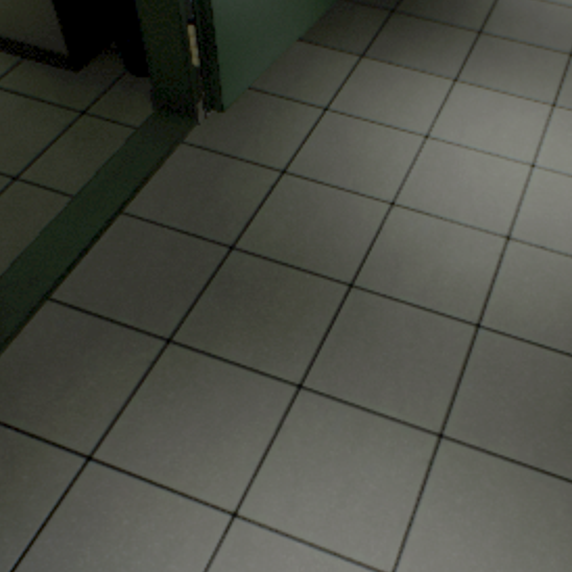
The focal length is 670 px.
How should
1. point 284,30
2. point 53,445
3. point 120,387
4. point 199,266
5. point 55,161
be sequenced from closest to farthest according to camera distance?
point 53,445
point 120,387
point 199,266
point 55,161
point 284,30

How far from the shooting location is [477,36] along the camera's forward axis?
3.75 meters

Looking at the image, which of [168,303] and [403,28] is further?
[403,28]

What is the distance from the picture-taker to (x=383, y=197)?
2.89 m

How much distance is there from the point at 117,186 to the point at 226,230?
1.66 feet

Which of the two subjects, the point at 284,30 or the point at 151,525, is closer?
the point at 151,525

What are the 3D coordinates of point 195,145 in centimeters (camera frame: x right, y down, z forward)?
(-39, -60, 314)

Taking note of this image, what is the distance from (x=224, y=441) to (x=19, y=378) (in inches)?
29.1

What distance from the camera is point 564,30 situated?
380 cm

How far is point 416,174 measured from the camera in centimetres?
299

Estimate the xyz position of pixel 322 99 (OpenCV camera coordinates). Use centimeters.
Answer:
(19, -87, 337)

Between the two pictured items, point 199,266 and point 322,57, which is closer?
point 199,266

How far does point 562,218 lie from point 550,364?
30.9 inches

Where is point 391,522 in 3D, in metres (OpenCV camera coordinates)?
(0.32, 0.72, 1.91)

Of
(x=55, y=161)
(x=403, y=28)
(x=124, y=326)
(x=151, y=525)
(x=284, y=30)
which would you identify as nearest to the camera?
(x=151, y=525)

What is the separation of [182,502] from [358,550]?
549 mm

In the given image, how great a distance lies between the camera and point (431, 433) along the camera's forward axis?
2.12 metres

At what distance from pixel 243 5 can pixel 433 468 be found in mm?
2148

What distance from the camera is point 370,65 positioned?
11.7 feet

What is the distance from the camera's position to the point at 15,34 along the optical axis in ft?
11.3

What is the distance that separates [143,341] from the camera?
7.87 ft

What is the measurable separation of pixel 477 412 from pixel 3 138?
7.78 feet

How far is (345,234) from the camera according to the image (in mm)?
2745
